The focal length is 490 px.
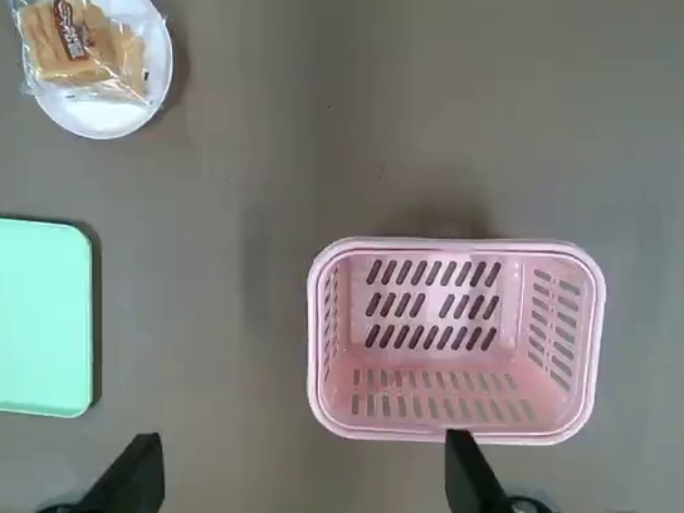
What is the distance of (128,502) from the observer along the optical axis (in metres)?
0.114

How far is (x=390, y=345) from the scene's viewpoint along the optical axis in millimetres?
618

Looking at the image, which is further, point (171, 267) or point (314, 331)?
point (171, 267)

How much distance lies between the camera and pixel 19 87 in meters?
0.597

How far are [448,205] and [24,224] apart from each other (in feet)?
1.764

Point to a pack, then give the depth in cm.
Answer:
[79, 34], 50.2 cm

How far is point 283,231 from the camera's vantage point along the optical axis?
0.603 metres

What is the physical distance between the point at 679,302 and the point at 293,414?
1.632ft

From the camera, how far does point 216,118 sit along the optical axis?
1.927 feet

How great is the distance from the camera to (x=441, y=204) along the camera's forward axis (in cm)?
58.6

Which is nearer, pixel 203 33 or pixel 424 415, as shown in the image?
pixel 424 415

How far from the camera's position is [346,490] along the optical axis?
65.2 centimetres

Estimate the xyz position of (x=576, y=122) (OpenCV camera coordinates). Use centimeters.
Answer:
(26.9, -15.4, 56.2)

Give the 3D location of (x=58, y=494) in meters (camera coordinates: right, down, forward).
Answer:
(-0.406, 0.342, 0.681)

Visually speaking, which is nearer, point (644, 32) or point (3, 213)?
point (644, 32)

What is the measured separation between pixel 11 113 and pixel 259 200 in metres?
0.332

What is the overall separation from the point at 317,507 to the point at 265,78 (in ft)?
1.849

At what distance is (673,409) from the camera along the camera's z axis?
60.7 centimetres
